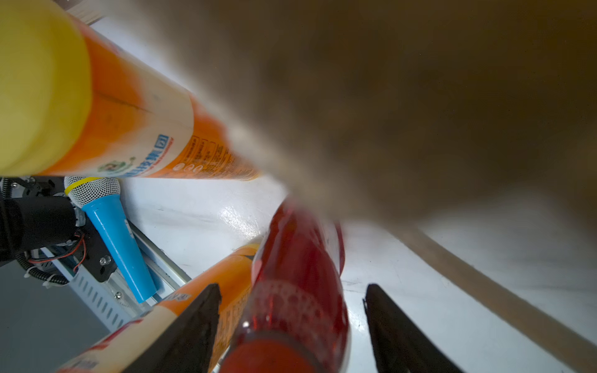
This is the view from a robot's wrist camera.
Please say distance from gripper finger tip until the big orange bottle at <94, 117>.
Answer:
0.098 m, roughly.
